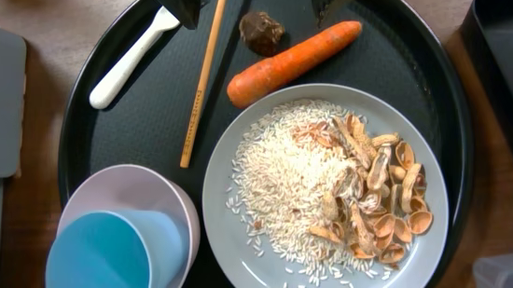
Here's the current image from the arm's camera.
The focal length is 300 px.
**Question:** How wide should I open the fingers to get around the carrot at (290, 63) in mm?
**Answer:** 26 mm

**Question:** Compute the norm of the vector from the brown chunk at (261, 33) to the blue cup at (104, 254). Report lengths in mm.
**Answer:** 213 mm

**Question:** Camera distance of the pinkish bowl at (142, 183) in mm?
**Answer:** 254 mm

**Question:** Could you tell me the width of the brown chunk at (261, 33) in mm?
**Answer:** 42 mm

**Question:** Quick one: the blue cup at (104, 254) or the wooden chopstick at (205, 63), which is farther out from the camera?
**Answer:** the wooden chopstick

